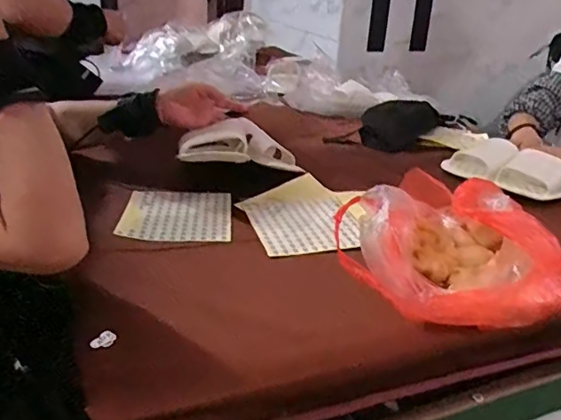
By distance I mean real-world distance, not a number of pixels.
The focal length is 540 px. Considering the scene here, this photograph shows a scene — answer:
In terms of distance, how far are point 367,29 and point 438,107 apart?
44.88 inches

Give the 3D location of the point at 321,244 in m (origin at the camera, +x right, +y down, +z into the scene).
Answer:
(0.057, 0.048, 0.748)

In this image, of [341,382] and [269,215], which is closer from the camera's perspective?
[341,382]

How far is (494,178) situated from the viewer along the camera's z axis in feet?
3.184

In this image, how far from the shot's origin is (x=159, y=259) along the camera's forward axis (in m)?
0.710

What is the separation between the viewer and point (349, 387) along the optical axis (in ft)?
1.759

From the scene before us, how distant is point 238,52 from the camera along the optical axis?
142.1 cm

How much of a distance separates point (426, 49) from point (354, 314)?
217.8cm

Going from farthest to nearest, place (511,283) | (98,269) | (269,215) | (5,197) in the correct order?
(269,215) > (98,269) > (511,283) > (5,197)

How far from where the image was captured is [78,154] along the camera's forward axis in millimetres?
922

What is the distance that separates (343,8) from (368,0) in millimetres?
126

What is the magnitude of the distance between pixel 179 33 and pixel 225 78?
59.9 cm

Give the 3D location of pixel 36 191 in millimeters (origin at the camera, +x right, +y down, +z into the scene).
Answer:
(-229, -17, 505)

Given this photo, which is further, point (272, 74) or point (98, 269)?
point (272, 74)

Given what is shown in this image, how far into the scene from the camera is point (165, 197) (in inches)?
33.66

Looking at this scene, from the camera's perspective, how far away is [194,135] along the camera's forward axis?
870 millimetres

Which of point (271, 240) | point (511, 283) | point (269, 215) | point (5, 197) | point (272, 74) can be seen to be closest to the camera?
point (5, 197)

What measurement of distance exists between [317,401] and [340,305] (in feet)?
0.655

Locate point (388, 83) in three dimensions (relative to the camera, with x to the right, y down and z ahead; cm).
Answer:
(31.5, -37.1, 156.8)

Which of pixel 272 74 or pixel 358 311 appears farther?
pixel 272 74

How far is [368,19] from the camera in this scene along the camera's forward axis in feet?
7.882

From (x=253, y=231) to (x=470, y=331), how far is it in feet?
1.029

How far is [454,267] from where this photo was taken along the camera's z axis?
65.0cm
